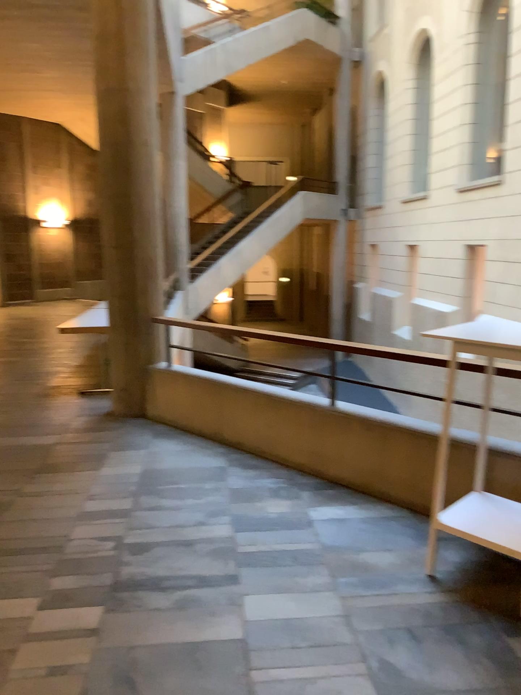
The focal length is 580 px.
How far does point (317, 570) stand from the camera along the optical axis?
9.15ft

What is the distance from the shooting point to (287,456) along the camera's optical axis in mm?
4051

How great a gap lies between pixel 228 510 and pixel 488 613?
1.50 metres

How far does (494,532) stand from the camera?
259 cm

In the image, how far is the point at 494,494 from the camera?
306 centimetres

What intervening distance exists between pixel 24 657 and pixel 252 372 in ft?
8.92

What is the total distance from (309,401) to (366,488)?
67cm

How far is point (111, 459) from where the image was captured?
421 cm

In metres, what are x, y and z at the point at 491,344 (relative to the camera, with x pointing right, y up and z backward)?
(0.97, -0.02, -2.42)

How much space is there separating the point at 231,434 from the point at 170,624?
209 cm

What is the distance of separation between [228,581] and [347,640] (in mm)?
636

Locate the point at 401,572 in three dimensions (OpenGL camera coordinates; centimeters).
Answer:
(68, -112, -277)

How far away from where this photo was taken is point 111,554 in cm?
293

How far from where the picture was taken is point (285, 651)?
7.32ft

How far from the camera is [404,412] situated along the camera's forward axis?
3521 millimetres

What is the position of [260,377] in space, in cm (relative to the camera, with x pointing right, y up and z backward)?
(1, -29, -451)

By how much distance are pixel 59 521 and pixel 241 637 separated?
4.76 ft

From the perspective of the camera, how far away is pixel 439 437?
268 cm
